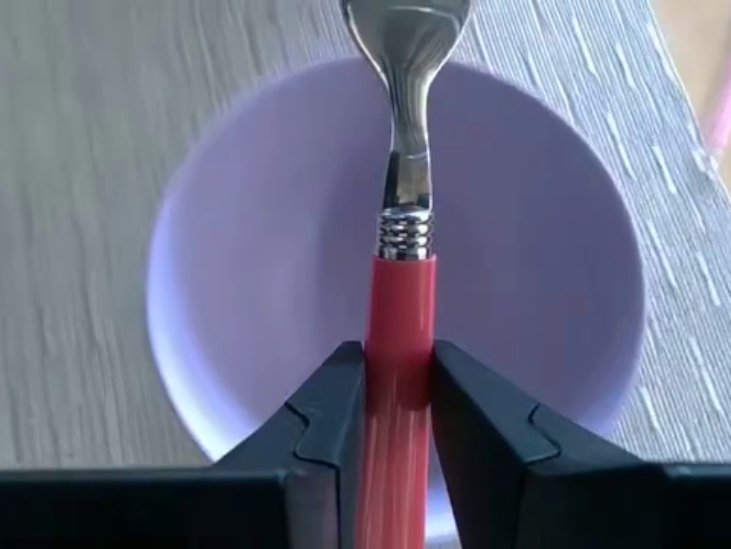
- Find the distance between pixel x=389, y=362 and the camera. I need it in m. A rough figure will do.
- I'd estimate 0.09 m.
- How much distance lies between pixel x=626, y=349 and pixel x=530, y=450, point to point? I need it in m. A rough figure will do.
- Somewhere around 0.11 m.
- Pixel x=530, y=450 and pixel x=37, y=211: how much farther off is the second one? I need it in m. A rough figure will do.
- Looks like 0.17 m.
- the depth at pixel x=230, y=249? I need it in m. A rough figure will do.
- Estimated at 0.18 m.
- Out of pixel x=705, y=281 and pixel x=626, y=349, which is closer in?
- The nearer one is pixel x=626, y=349.
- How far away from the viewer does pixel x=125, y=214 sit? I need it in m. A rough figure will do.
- I'd say 0.23 m.
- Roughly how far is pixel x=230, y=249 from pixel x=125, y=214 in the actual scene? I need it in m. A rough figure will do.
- Straight line: 0.09 m.
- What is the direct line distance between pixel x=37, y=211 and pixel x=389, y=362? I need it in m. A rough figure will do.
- About 0.22 m.
